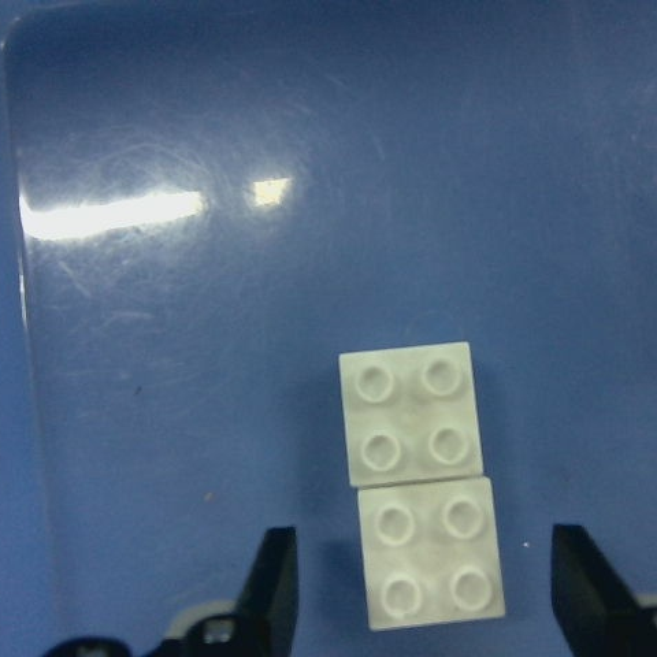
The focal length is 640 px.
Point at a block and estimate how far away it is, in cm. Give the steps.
Pixel: (430, 541)
Endpoints: (423, 484), (437, 621)
Span in pixels = √((437 - 423)² + (621 - 484)²) = 138 px
True span ≈ 3.2 cm
Depth = focal length · true span / span in pixels = 640 · 3.2 / 138 = 14.8 cm
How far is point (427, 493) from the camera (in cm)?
15.1
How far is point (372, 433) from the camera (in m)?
0.151
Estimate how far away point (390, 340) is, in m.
0.175
